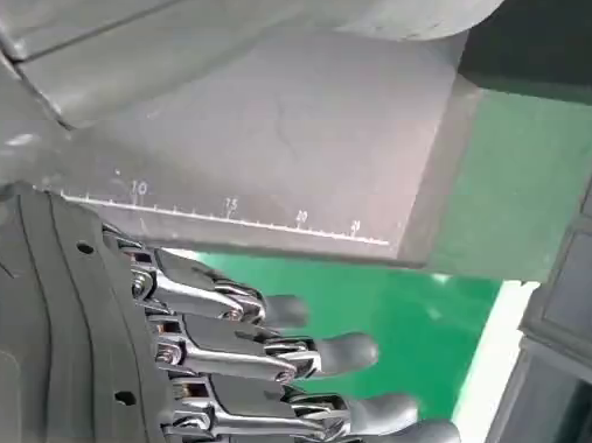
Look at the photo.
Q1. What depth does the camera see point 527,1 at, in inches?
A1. 12.7 in

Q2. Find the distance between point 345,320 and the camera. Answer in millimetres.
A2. 378 mm

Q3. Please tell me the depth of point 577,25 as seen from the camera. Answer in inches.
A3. 11.8 in

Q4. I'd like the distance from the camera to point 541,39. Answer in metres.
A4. 0.316 m

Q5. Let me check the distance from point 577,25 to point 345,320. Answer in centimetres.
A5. 25.4 cm

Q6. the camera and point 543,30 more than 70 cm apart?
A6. No

